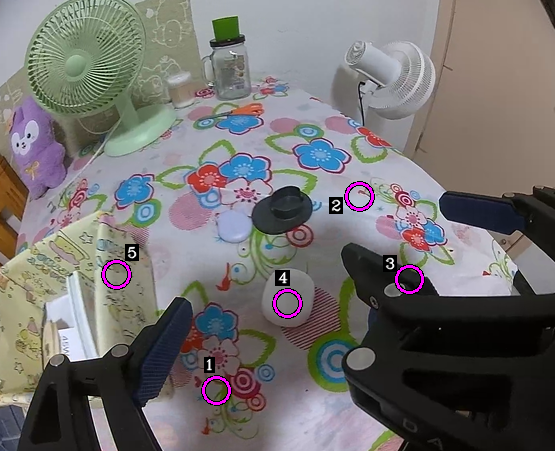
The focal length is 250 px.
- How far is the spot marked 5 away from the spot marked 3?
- 19.0 cm
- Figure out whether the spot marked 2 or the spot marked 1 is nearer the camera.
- the spot marked 1
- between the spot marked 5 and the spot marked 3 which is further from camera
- the spot marked 5
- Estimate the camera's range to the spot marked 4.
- 20.5 cm
